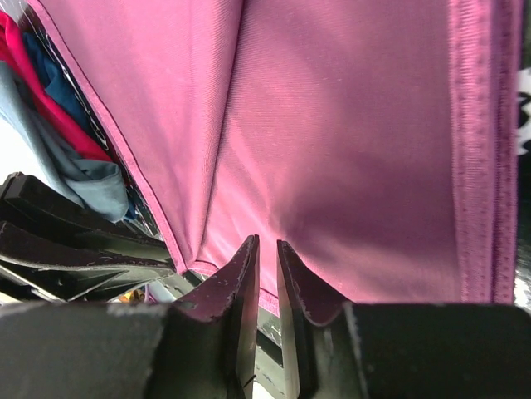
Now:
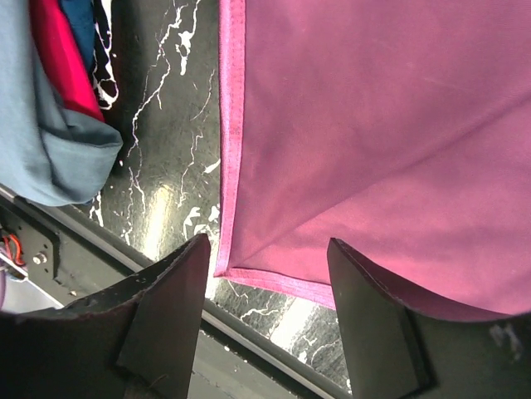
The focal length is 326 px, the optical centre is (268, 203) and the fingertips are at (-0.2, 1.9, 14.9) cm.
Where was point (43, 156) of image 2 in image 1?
[74, 195]
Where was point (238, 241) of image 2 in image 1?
[183, 246]
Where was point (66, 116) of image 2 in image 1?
[78, 164]
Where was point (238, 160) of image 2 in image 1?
[145, 182]
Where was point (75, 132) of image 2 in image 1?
[87, 174]
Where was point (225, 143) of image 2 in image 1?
[131, 173]
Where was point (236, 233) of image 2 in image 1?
[178, 240]
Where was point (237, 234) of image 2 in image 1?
[179, 240]
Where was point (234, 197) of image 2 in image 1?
[160, 211]
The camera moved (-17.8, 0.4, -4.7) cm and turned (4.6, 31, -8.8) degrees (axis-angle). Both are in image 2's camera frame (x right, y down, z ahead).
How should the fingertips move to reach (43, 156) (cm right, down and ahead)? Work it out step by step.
In image 1: (74, 195)
Lens distortion: small
With the camera's turn undone = (74, 195) rotated by (-4.6, -31, 8.8) degrees = (-329, 152)
Parallax in x = -329 − 43 = -372 px
Pixels from centre = -329 − 268 = -597 px
Depth = (focal length × move right − pixels from centre × move ahead) ÷ parallax = (326 × (-17.8) − (-597) × (-4.7)) ÷ (-372) = (-5802.8 − 2805.9) ÷ (-372) = -8608.7 ÷ (-372) = 23.1 cm
Right of the camera ≈ -16.2 cm
Down from the camera ≈ -3.3 cm
From the fingertips = (right, down, depth) − fingertips = (-16.2, -3.3, 23.1) − (-0.2, 1.9, 14.9) = (-16.0, -5.2, 8.2) cm
Is that point where the fingertips would close? no
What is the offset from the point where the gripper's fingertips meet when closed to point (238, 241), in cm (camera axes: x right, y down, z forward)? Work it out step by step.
In image 1: (183, 246)
Lens distortion: small
With the camera's turn undone = (183, 246) rotated by (-4.6, -31, 8.8) degrees = (-80, 259)
Parallax in x = -80 − 238 = -318 px
Pixels from centre = -80 − 268 = -348 px
Depth = (focal length × move right − pixels from centre × move ahead) ÷ parallax = (326 × (-17.8) − (-348) × (-4.7)) ÷ (-318) = (-5802.8 − 1635.6) ÷ (-318) = -7438.4 ÷ (-318) = 23.4 cm
Right of the camera = (x − centre x) × depth ÷ focal length = (238 − 268) × 23.4 ÷ 326 = -2.2 cm
Down from the camera = (y − centre y) × depth ÷ focal length = (241 − 203) × 23.4 ÷ 326 = 2.7 cm
From the fingertips = (right, down, depth) − fingertips = (-2.2, 2.7, 23.4) − (-0.2, 1.9, 14.9) = (-2.0, 0.8, 8.5) cm
Is that point where the fingertips would close? no
